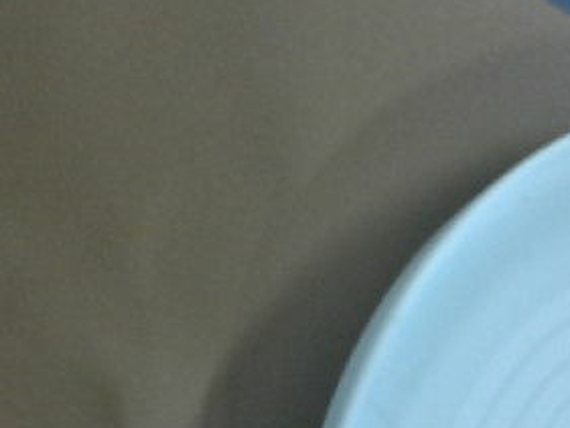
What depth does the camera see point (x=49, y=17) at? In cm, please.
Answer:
16.5
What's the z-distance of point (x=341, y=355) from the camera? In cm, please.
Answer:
19.4
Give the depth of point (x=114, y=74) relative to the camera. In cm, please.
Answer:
17.1
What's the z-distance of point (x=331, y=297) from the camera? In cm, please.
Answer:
19.1
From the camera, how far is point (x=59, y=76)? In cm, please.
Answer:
16.7
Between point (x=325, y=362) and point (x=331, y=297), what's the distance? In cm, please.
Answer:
1.3
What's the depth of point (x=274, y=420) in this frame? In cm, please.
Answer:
19.1
